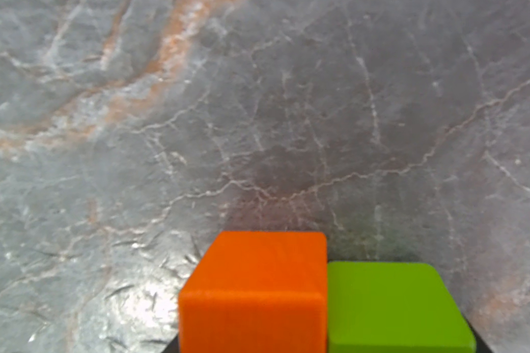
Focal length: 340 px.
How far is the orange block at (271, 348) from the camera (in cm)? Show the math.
Actual size ~ 3.0 cm
Endpoints: (180, 348), (326, 348)
Size in pixels = 326 - 180 = 146 px
Distance = focal length * actual size / size in pixels = 340 * 3.0 / 146 = 7.0 cm
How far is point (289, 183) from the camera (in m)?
0.096
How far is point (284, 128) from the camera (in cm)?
9.3
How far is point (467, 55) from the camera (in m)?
0.091
